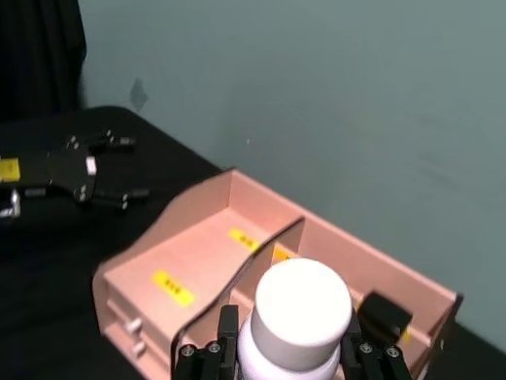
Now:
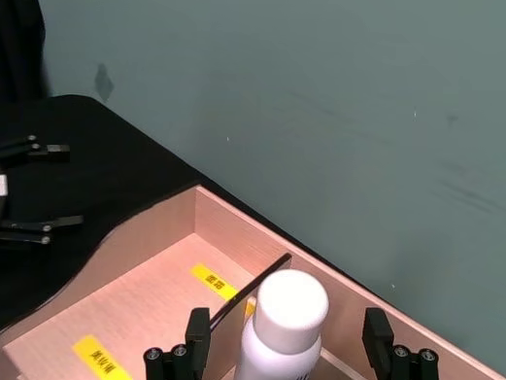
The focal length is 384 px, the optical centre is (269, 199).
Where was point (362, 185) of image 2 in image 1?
[358, 175]
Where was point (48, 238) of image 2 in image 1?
[126, 205]
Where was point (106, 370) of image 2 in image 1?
[175, 292]
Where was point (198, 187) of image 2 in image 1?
[233, 170]
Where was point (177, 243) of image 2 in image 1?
[216, 214]
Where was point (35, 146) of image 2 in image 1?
[111, 138]
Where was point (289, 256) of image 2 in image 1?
[303, 218]
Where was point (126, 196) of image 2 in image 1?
[164, 187]
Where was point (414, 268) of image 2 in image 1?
[399, 241]
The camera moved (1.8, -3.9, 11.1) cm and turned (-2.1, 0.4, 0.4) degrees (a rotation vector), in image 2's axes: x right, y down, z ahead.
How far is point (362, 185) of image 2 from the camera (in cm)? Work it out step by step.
Same point in image 1: (358, 175)
Lens distortion: small
With the camera's turn undone = (358, 175) rotated by (2.1, -0.4, -0.4) degrees = (355, 160)
Parallax in y = 160 − 185 = -25 px
Pixels from centre = 160 − 199 = -39 px
Depth = (focal length × move down − pixels from centre × move ahead) / parallax = (384 × (-3.9) − (-39) × 11.1) / (-25) = (-1497.6 − (-432.9)) / (-25) = -1064.7 / (-25) = 42.6 cm
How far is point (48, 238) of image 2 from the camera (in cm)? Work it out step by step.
Same point in image 1: (126, 205)
Lens distortion: small
With the camera's turn undone = (126, 205) rotated by (2.1, -0.4, -0.4) degrees = (123, 192)
Parallax in x = 123 − 48 = 75 px
Pixels from centre = 123 − 269 = -146 px
Depth = (focal length × move right − pixels from centre × move ahead) / parallax = (384 × 1.8 − (-146) × 11.1) / 75 = (691.2 − (-1620.6)) / 75 = 2311.8 / 75 = 30.8 cm
